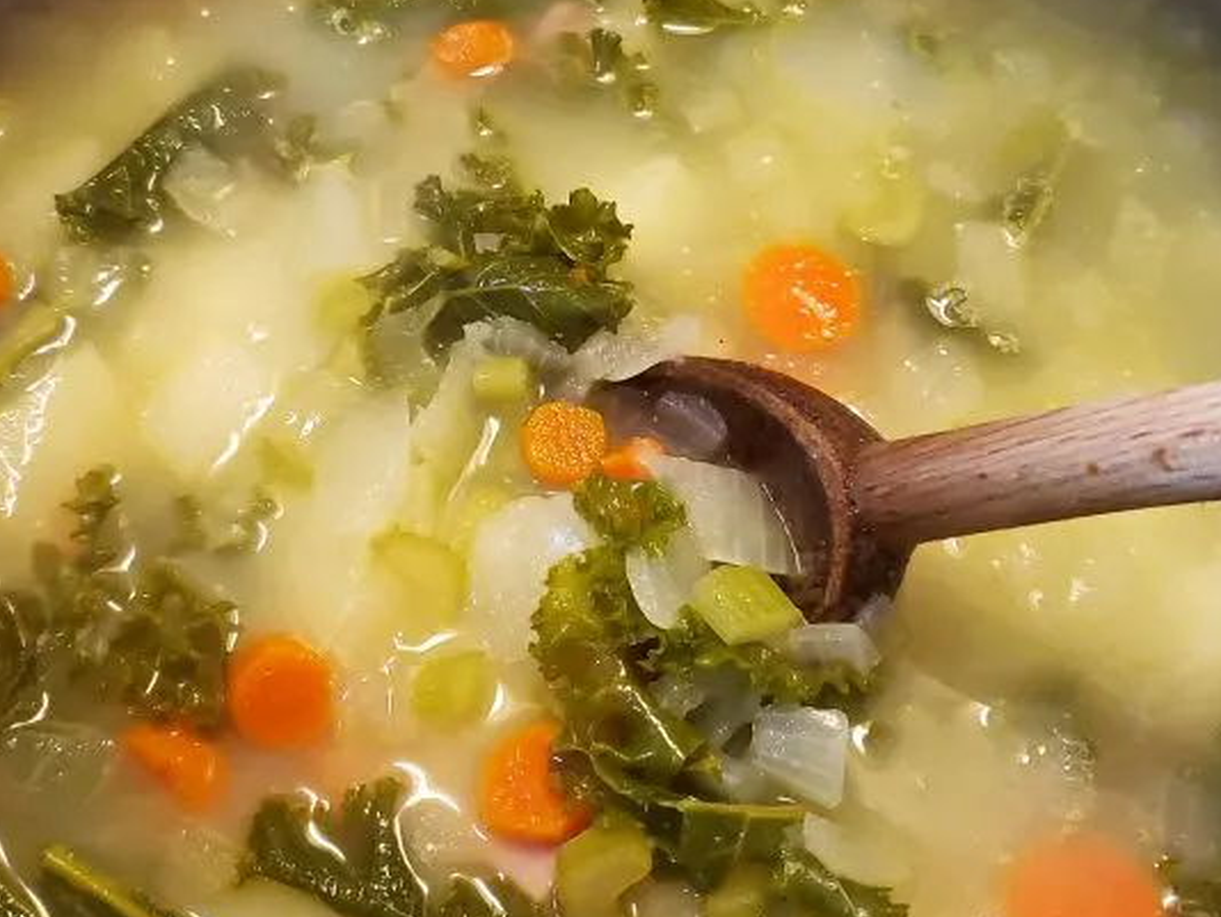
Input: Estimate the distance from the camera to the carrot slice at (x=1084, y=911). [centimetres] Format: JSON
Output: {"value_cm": 44.7}
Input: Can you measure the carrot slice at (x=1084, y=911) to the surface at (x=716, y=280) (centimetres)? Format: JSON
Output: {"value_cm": 12.3}
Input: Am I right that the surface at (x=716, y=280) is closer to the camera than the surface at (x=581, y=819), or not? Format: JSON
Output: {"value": false}
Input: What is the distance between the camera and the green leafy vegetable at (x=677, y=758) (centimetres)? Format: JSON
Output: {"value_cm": 43.7}
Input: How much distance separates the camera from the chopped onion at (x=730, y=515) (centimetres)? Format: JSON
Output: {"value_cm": 45.8}
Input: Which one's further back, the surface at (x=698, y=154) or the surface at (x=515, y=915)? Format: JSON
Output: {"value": "surface at (x=698, y=154)"}
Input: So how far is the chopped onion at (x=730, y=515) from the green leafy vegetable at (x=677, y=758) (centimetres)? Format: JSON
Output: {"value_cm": 4.0}
